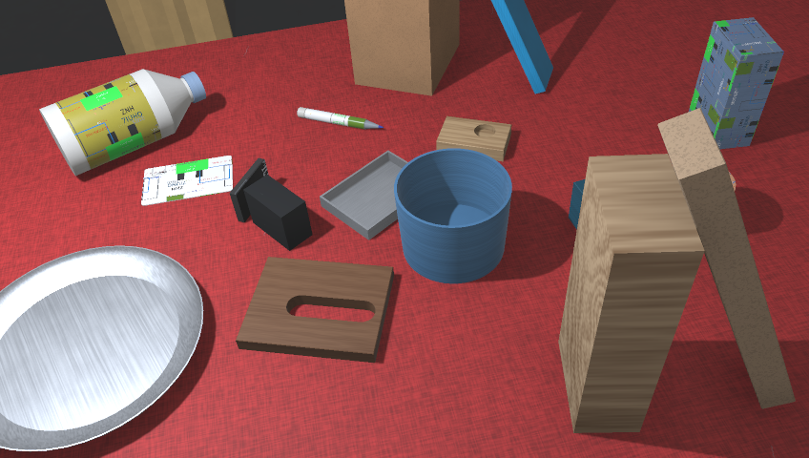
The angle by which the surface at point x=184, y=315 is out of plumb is 68 degrees.
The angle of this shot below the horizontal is 46 degrees.
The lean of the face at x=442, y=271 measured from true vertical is 3 degrees.
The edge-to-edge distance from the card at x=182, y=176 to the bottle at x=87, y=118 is 1.0 in.
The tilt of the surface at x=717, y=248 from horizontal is 90 degrees.
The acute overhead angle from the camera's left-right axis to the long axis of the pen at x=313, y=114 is 20 degrees.
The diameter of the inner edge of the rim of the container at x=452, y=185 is 3.5 in.
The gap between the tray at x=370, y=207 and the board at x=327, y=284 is 1.5 in.
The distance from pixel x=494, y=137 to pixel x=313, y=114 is 7.5 in.
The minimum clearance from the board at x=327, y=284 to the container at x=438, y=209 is 0.6 in.
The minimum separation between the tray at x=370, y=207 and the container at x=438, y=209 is 0.6 in.
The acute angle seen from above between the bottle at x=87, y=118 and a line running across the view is 36 degrees.
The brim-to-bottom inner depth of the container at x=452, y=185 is 2.4 in.
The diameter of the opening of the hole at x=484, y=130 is 0.8 in.
